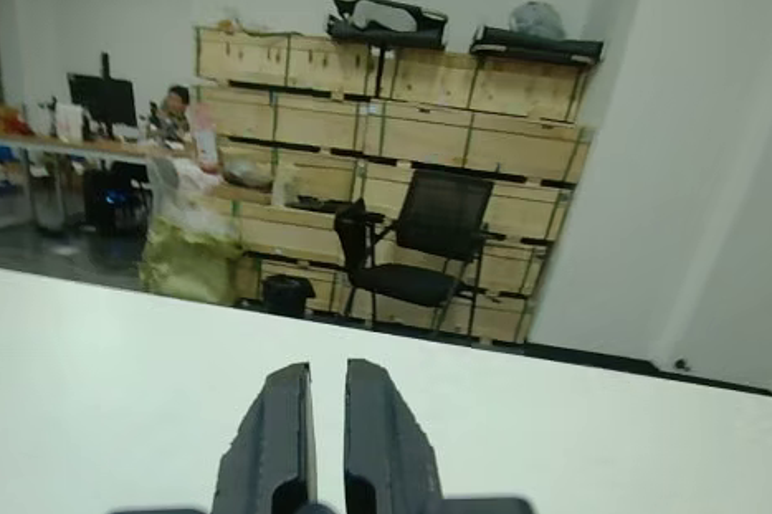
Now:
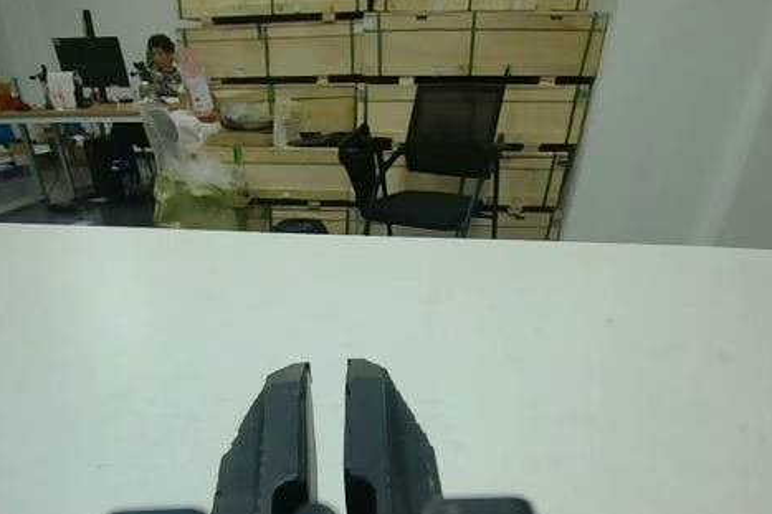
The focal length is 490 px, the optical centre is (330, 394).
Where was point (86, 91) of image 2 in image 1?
[93, 126]
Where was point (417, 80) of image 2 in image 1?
[414, 165]
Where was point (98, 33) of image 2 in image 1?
[113, 76]
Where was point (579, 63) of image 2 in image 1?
[563, 170]
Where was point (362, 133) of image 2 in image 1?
[358, 206]
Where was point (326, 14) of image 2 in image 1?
[335, 93]
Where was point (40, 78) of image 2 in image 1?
[49, 108]
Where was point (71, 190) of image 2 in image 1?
[62, 215]
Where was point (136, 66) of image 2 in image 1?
[147, 109]
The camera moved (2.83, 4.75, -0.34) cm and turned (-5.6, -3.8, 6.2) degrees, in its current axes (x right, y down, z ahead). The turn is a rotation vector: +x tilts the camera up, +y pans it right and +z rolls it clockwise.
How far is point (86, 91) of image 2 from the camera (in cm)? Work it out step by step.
Match in image 1: (93, 126)
Lens distortion: small
Corrected for the turn = (93, 126) rotated by (5.6, 3.8, -6.2) degrees = (89, 97)
Disparity in y = 97 - 91 = 6 px, too small to triangulate
Estimated depth ≈ 331.4 cm
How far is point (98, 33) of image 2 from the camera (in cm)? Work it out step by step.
Match in image 1: (113, 76)
Lens distortion: small
Corrected for the turn = (113, 76) rotated by (5.6, 3.8, -6.2) degrees = (101, 40)
Disparity in y = 40 - 33 = 7 px, too small to triangulate
Estimated depth ≈ 343.2 cm
